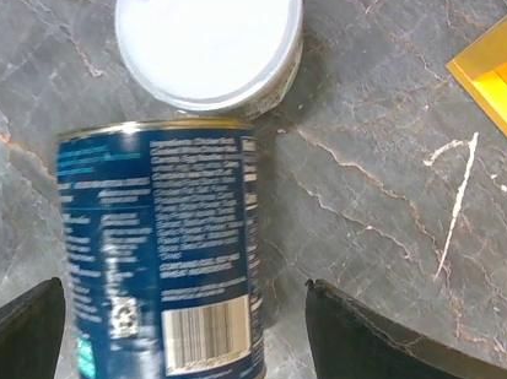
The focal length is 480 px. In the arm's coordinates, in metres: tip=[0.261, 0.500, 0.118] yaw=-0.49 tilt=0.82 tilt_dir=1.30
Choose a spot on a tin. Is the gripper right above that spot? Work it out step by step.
Tin: pixel (160, 267)
Where the gripper would land: (198, 281)
Error right in the image ≈ -0.013 m
Error up in the image ≈ 0.005 m
Image right, in the arm's axes = (cos(yaw), sin(yaw)) = (cos(-0.49), sin(-0.49)) = (0.882, -0.471)
Image up, in the arm's axes = (-sin(yaw), cos(yaw)) = (0.471, 0.882)
Move = error right × image right + error up × image up = -0.013 × (0.882, -0.471) + 0.005 × (0.471, 0.882) = (-0.009, 0.011) m
Goal = tip + move = (0.261, 0.500) + (-0.009, 0.011) = (0.252, 0.511) m
Distance to move = √((-0.009)² + 0.011²) = 0.014 m
Lined up (within 0.02 m)? 0.014 < 0.02, so yes
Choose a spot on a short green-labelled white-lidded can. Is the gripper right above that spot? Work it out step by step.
Short green-labelled white-lidded can: pixel (210, 26)
Where the gripper would land: (198, 281)
Error right in the image ≈ 0.003 m
Error up in the image ≈ 0.090 m
Image right, in the arm's axes = (cos(yaw), sin(yaw)) = (cos(-0.49), sin(-0.49)) = (0.882, -0.471)
Image up, in the arm's axes = (-sin(yaw), cos(yaw)) = (0.471, 0.882)
Move = error right × image right + error up × image up = 0.003 × (0.882, -0.471) + 0.090 × (0.471, 0.882) = (0.045, 0.078) m
Goal = tip + move = (0.261, 0.500) + (0.045, 0.078) = (0.306, 0.578) m
Distance to move = √(0.045² + 0.078²) = 0.090 m
Lined up (within 0.02 m)? 0.090 ≥ 0.02, so no
